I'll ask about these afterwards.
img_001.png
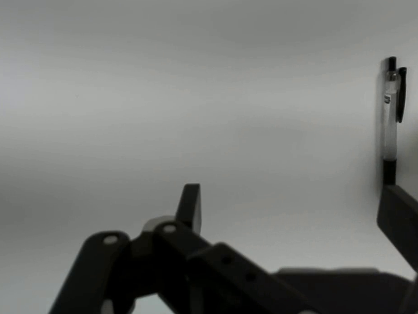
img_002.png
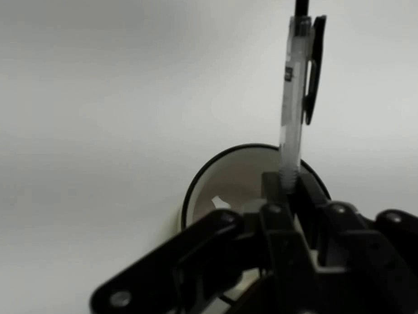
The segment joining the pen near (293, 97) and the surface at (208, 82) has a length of 16.5 centimetres.
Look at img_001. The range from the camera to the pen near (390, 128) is 27.5 centimetres.
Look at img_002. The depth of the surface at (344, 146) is 31.6 centimetres.
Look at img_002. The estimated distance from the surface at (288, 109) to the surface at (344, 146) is 19.0 centimetres.
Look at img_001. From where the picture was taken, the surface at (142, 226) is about 39.8 centimetres away.
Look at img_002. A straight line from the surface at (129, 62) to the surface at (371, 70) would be 24.6 centimetres long.
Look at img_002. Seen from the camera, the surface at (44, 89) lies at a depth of 27.2 centimetres.
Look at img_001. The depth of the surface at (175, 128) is 32.0 centimetres.
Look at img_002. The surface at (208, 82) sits 30.3 centimetres from the camera.
